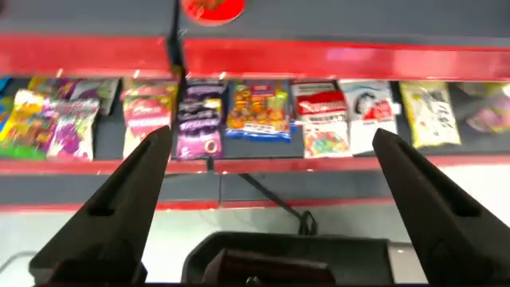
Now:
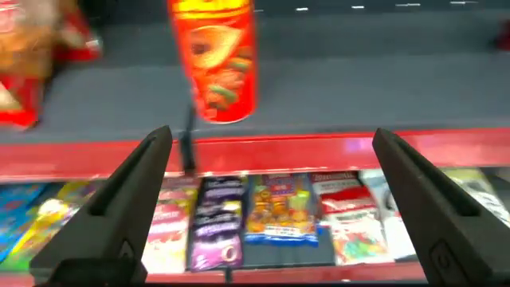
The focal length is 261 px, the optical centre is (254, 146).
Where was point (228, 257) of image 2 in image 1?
[209, 149]
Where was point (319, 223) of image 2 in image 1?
[294, 122]
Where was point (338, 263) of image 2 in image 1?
[306, 156]
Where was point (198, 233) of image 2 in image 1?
[181, 127]
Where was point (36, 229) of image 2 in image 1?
[16, 119]
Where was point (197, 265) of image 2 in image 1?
[181, 155]
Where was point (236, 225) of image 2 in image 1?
[217, 121]
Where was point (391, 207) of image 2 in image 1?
[360, 112]
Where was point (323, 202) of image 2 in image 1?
[299, 104]
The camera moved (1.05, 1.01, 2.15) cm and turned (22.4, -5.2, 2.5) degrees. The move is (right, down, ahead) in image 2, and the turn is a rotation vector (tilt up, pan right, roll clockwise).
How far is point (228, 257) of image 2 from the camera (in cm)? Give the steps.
In image 1: (209, 149)
Lens distortion: small
Without the rotation = (209, 149) rotated by (-22.4, 5.2, -2.5) degrees = (233, 258)
Parallax in x = 233 - 228 = 5 px, too small to triangulate
Depth by eye ≈ 55.2 cm
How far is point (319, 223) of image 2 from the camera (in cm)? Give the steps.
In image 1: (294, 122)
Lens distortion: small
Without the rotation = (294, 122) rotated by (-22.4, 5.2, -2.5) degrees = (322, 225)
Parallax in x = 322 - 319 = 3 px, too small to triangulate
Depth by eye ≈ 60.0 cm
